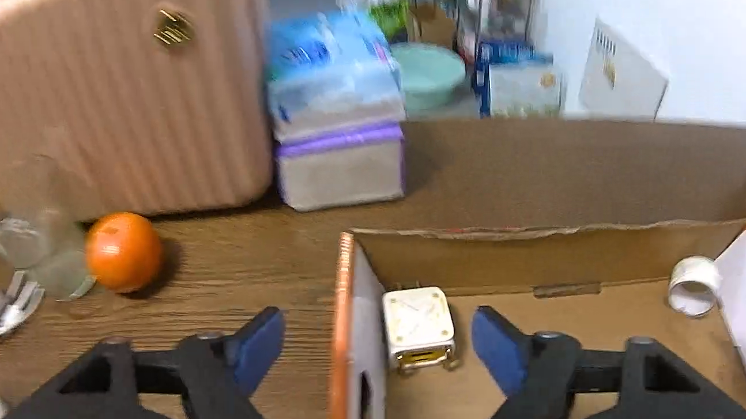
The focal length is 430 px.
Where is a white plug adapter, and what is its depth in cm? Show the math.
Pixel: (419, 324)
Edges: (415, 288), (423, 367)
Size in the image = sqrt((423 - 415)^2 + (367 - 288)^2) = 79 px
Physical size: about 5.1 cm
Depth = focal length * physical size / size in the image = 430 * 5.1 / 79 = 27.8 cm
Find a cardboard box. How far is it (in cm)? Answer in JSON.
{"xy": [555, 263], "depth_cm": 29.2}
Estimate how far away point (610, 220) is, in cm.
35.6
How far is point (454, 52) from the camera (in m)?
2.006
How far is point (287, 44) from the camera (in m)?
0.330
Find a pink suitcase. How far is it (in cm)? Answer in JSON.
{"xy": [111, 67], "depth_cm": 24.4}
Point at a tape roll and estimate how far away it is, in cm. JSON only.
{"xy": [694, 286], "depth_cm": 27.2}
